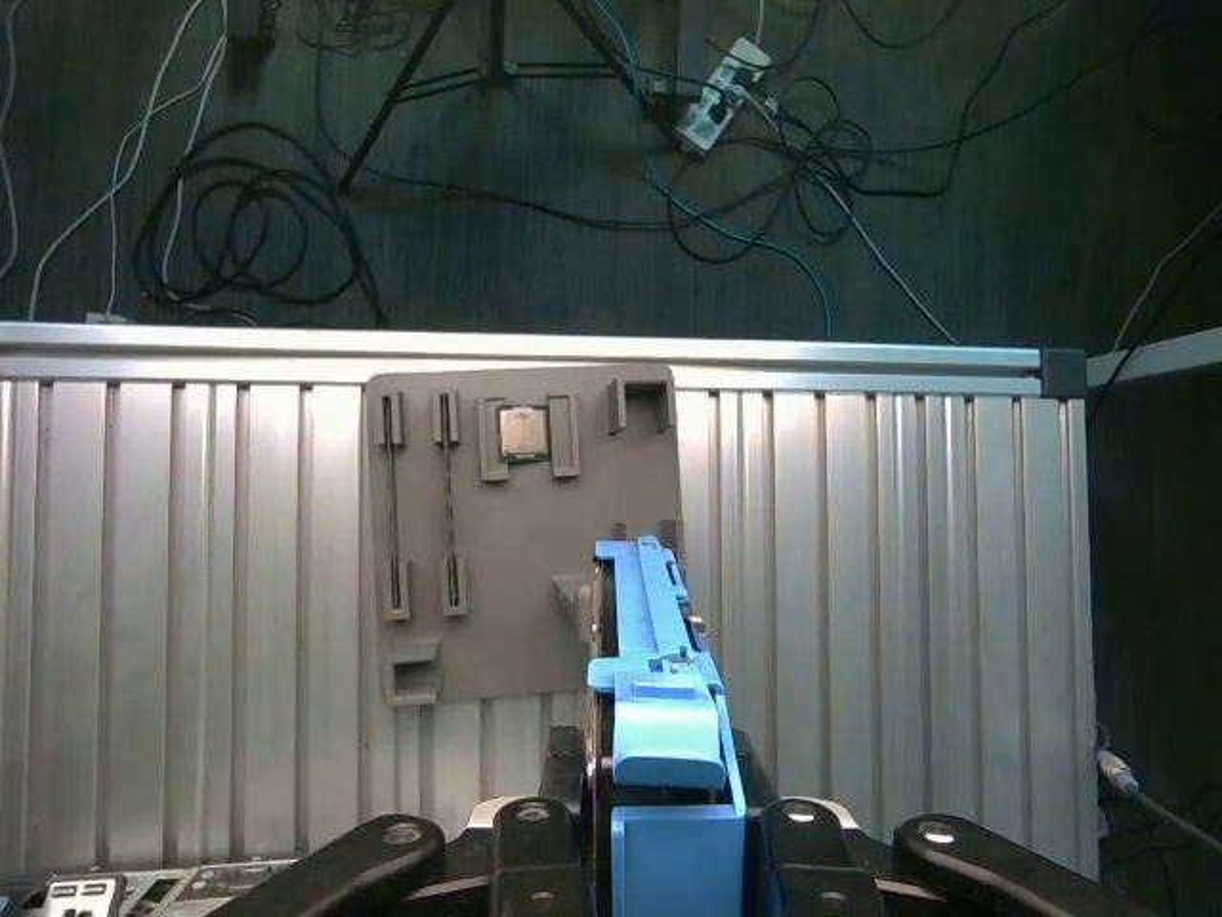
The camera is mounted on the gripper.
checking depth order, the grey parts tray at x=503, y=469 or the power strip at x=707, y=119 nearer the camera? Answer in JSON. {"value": "grey parts tray"}
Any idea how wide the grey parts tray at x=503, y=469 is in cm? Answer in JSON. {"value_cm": 20.0}
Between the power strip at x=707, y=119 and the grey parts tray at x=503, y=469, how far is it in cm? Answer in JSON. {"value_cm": 118.6}
